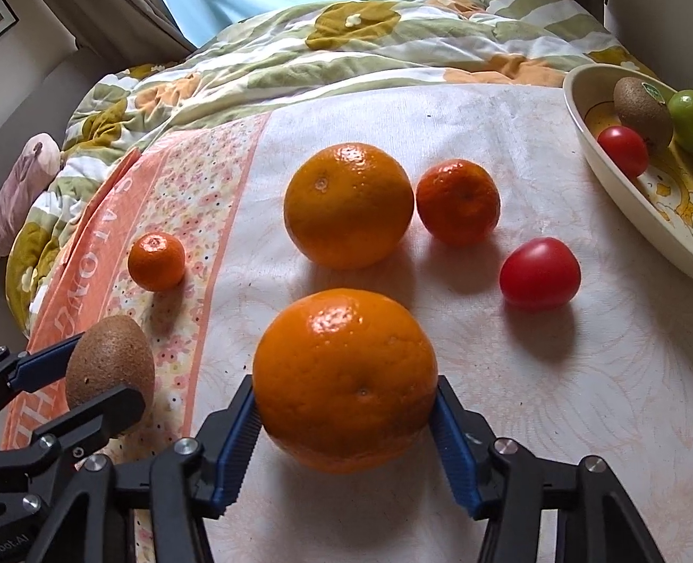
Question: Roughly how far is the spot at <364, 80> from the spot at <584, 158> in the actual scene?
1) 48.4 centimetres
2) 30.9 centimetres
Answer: 1) 48.4 centimetres

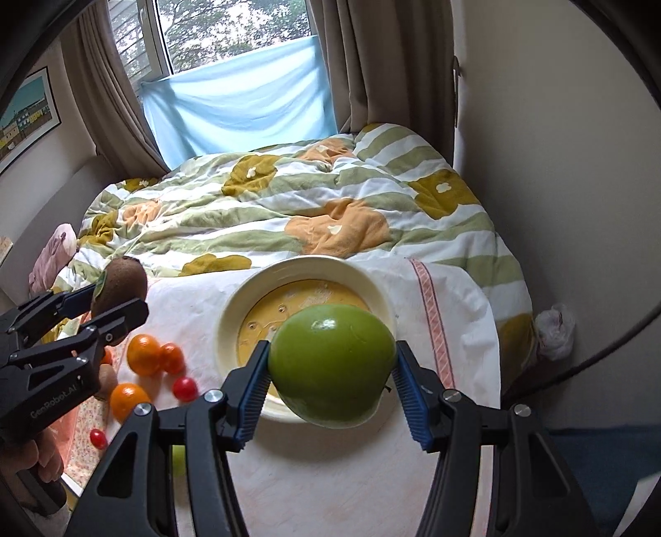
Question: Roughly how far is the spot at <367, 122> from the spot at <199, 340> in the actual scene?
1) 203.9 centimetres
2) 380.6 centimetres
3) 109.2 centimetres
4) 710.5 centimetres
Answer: 3) 109.2 centimetres

